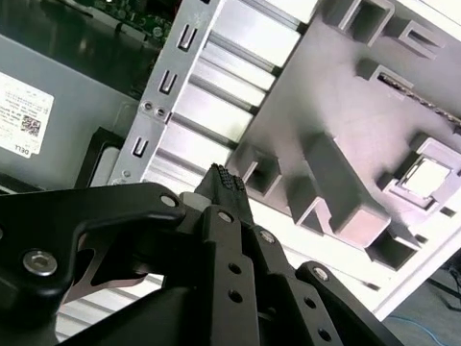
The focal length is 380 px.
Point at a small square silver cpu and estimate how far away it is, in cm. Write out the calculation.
Location: (427, 174)
Edge pixels: (415, 193), (435, 162)
Span in the image = √((435 − 415)² + (193 − 162)²) = 37 px
True span ≈ 3.4 cm
Distance from the camera = focal length × true span ÷ span in the image = 380 × 3.4 ÷ 37 = 34.9 cm
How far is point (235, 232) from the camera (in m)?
0.114
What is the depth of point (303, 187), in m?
0.383
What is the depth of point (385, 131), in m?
0.356
